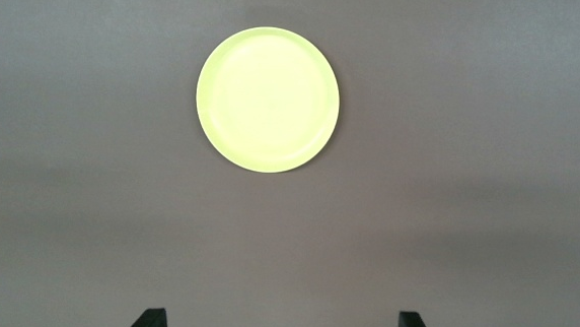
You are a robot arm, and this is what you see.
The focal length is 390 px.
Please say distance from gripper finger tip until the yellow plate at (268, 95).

The fingertips are 15.3 inches from the yellow plate at (268, 95).

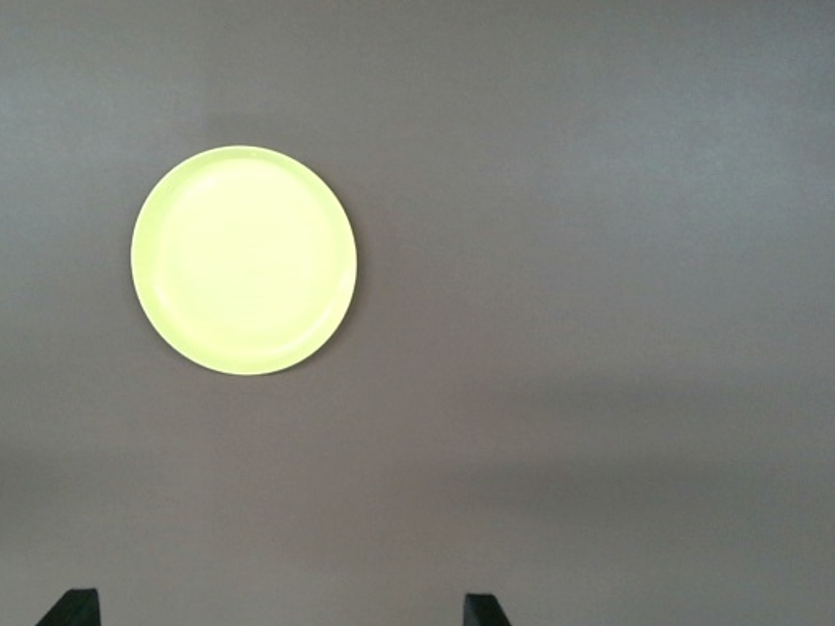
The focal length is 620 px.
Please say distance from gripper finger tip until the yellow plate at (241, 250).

The fingertips are 15.3 inches from the yellow plate at (241, 250).

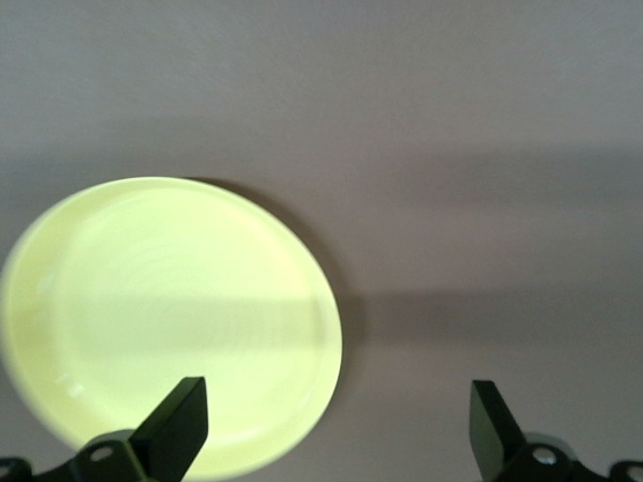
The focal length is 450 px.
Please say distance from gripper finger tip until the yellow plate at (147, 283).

The fingertips are 5.6 inches from the yellow plate at (147, 283).

